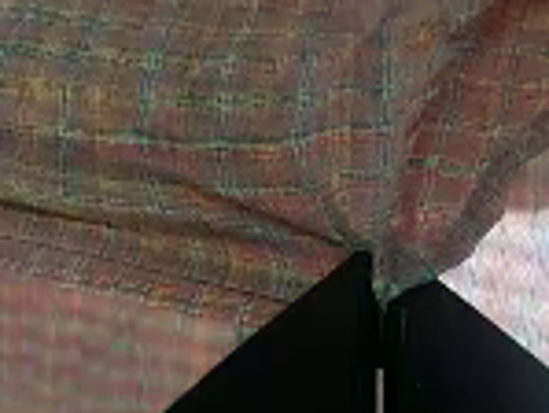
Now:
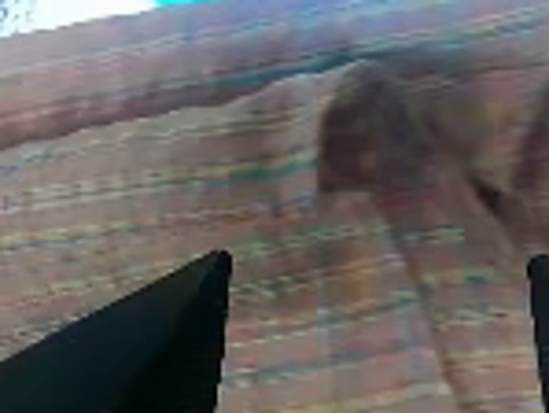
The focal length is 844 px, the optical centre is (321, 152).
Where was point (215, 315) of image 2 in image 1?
on the gripper
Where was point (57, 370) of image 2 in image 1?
on the gripper
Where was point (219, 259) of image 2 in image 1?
on the gripper
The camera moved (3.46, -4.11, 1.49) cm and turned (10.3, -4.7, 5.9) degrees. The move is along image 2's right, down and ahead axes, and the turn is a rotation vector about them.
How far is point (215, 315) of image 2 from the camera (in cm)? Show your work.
In image 1: it moves with the camera, so can't triangulate
Estimated depth ≈ 15.7 cm
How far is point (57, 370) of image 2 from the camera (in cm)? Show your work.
In image 1: it moves with the camera, so can't triangulate
Estimated depth ≈ 11.1 cm
